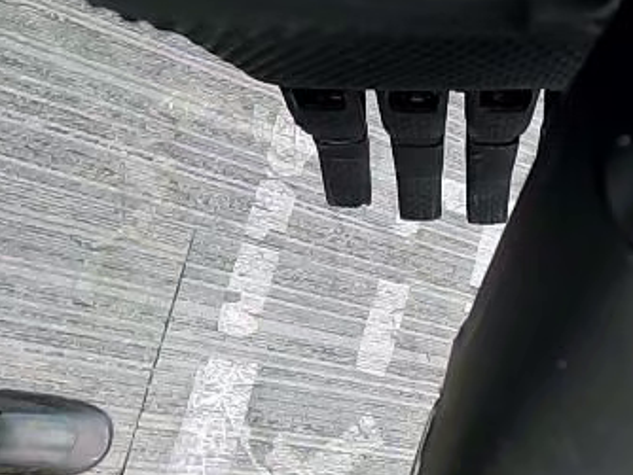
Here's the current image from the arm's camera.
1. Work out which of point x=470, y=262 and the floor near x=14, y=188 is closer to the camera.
floor near x=14, y=188
